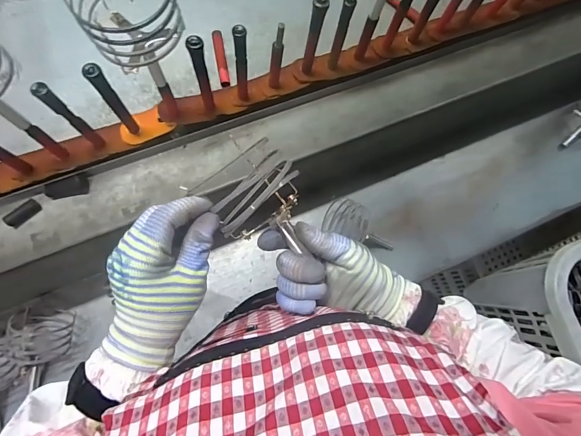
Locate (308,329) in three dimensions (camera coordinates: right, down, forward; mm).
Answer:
(15, 88, 285)

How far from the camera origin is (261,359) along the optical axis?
27.3cm

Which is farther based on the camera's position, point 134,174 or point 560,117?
point 560,117

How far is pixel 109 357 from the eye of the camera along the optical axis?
310 millimetres

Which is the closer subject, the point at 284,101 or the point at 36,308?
the point at 284,101

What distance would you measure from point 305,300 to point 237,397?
122mm

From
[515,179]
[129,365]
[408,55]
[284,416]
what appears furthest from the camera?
[515,179]

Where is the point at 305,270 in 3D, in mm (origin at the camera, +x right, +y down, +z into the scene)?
(14, 50, 343)

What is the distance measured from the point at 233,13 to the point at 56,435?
629 mm

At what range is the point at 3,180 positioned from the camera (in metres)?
0.507

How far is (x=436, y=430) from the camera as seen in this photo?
0.665 feet

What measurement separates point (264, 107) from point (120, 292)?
1.246ft

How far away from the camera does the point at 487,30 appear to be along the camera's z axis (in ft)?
2.110

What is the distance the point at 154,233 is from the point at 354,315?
174 millimetres

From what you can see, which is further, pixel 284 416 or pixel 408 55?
pixel 408 55

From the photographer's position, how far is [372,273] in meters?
0.361

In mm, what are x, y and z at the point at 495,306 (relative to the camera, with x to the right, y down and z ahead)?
(473, 203, 820)

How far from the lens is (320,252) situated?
35.3 centimetres

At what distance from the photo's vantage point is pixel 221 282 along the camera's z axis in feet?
2.271

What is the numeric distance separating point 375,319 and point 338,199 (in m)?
0.467

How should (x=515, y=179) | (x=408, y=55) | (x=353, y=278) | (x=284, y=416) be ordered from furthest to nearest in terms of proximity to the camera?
1. (x=515, y=179)
2. (x=408, y=55)
3. (x=353, y=278)
4. (x=284, y=416)

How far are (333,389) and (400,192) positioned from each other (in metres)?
0.605

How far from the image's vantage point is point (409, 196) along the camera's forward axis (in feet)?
2.551
